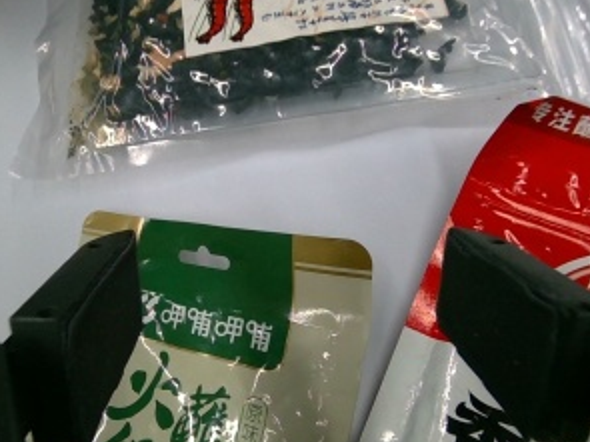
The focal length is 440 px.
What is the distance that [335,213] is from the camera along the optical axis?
186mm

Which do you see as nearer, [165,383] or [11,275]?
[165,383]

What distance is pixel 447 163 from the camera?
0.194 m

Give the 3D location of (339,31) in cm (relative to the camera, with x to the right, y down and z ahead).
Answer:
(1.9, -8.5, 19.9)

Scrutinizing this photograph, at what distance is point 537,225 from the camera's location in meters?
0.167

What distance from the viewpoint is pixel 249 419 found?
0.146 metres

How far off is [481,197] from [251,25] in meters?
0.125

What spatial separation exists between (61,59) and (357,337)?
0.203m

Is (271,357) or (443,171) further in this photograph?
(443,171)

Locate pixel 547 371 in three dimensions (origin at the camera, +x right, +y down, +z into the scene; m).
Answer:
(0.038, 0.023, 0.069)

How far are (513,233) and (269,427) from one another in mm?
112

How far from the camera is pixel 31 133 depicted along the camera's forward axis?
0.674ft

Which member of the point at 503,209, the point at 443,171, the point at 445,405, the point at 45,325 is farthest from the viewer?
the point at 443,171

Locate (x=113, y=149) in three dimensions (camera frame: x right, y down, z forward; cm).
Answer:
(-8.6, -3.4, 19.9)

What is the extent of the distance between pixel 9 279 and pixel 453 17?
0.232 m

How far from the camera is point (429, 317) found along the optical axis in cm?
16.4

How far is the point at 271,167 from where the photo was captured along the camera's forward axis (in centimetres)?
19.6

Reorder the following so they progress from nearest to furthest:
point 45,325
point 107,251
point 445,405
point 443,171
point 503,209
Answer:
point 45,325 → point 107,251 → point 445,405 → point 503,209 → point 443,171

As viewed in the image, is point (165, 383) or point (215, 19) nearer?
point (165, 383)

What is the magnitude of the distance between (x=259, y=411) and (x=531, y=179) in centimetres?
13.0

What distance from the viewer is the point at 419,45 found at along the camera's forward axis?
0.200 metres

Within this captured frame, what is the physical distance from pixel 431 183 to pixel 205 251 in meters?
0.099

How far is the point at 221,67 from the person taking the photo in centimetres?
19.6
